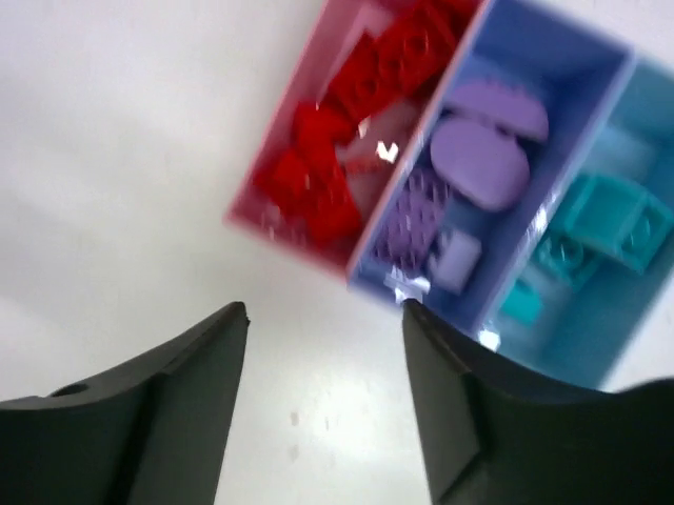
Q1. The pink rectangular plastic bin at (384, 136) — how far ahead of the fingertips along the approach axis? I need it in inches.
A1. 6.2 inches.

Q2. How far must the arm move sideways so the gripper is aligned with the pink rectangular plastic bin? I need it in inches.
A2. Right: 1.4 inches.

